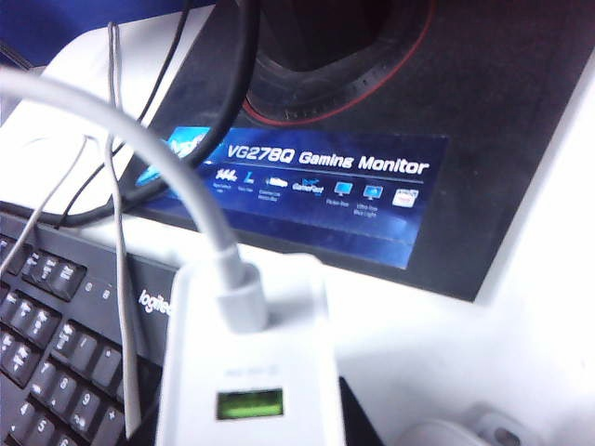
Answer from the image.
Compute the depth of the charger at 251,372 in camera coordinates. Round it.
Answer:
Roughly 3 inches from the viewpoint.
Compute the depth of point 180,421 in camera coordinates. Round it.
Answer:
Roughly 3 inches from the viewpoint.
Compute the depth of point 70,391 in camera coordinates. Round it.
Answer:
Roughly 7 inches from the viewpoint.
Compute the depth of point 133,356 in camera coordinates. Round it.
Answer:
Roughly 7 inches from the viewpoint.
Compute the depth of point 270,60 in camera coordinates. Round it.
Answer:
Roughly 10 inches from the viewpoint.
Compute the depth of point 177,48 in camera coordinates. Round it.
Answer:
Roughly 14 inches from the viewpoint.
